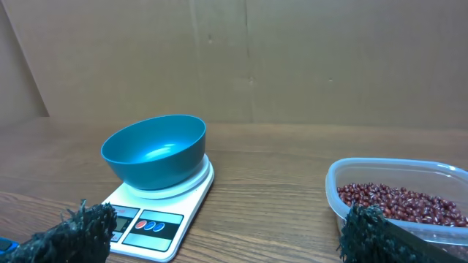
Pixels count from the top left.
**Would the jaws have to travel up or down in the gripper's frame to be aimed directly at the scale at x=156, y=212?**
Down

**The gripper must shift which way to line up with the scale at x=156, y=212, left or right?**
Left

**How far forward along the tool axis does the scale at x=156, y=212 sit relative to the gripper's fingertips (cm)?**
18.7 cm

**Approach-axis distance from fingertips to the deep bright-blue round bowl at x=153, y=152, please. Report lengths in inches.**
12.7 in

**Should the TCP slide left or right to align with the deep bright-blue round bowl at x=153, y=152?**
Left

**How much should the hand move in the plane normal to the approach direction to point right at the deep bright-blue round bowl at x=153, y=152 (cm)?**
15.2 cm to the left, 15.5 cm down

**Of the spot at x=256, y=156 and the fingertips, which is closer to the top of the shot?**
The spot at x=256, y=156

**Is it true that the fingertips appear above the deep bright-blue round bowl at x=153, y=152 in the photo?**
No

